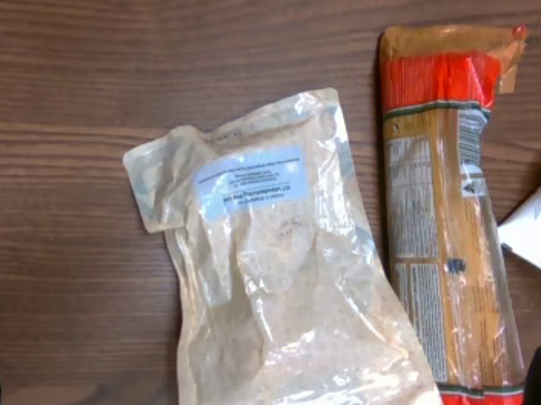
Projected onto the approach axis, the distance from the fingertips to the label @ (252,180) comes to 0.21 metres.
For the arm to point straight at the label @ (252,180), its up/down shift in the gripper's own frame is 0.05 metres down.
